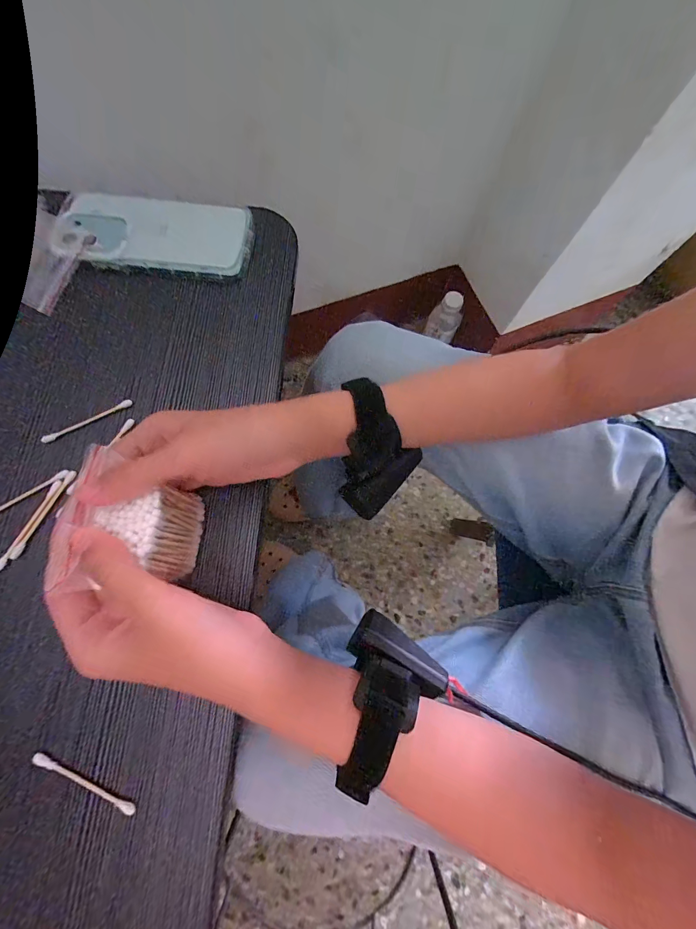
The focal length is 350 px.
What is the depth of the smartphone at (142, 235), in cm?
30.6
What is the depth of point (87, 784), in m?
0.21
